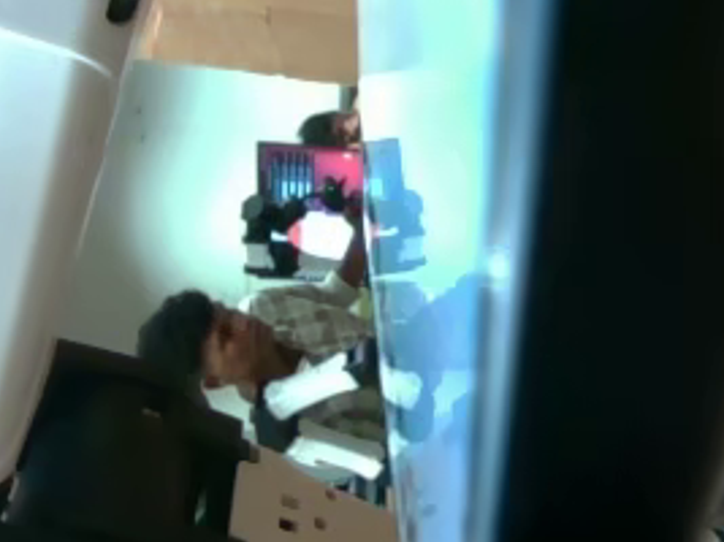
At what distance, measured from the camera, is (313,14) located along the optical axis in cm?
80.1

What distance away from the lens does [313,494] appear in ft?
1.148

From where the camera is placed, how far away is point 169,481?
30.6 cm

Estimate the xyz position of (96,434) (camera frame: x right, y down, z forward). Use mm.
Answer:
(-85, 54, 302)

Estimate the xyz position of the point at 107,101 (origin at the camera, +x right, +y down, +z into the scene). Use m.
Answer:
(-0.058, -0.039, 0.216)

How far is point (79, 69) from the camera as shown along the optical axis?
0.204 meters

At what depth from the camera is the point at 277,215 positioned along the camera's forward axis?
2.572m

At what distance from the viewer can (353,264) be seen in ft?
8.355

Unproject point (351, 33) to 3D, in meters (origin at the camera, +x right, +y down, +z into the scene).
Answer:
(-0.007, -0.214, 0.814)

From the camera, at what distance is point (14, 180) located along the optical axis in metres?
0.223

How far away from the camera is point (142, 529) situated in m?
0.292

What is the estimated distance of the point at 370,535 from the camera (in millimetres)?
353
